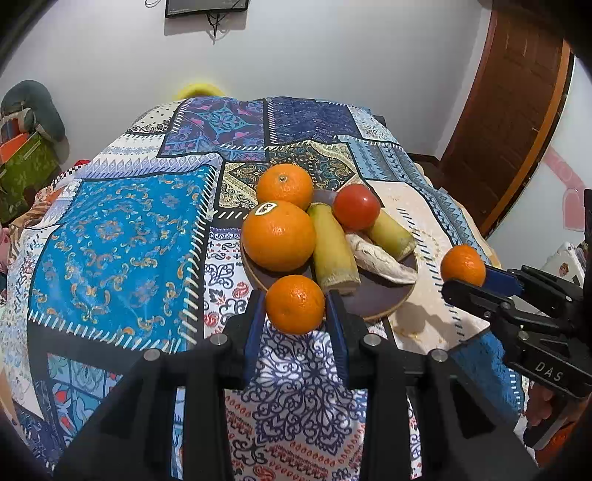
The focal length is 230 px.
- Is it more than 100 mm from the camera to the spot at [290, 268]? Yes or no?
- yes
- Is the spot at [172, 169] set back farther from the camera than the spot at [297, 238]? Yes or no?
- yes
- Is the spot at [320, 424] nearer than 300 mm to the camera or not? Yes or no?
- yes
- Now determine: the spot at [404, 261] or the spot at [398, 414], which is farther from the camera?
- the spot at [404, 261]
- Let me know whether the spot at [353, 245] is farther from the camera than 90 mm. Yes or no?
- yes
